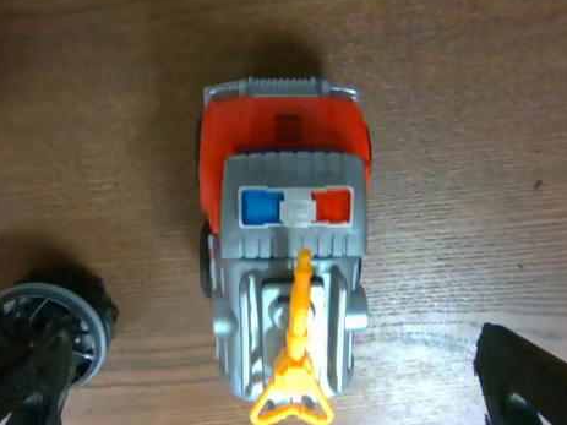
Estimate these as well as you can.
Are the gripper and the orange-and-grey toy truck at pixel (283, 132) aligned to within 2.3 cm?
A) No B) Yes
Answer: A
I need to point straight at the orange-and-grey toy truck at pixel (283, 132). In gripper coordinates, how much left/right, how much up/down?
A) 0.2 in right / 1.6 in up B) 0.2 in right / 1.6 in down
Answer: A
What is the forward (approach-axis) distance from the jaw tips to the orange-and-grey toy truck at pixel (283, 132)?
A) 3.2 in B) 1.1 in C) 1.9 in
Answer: C
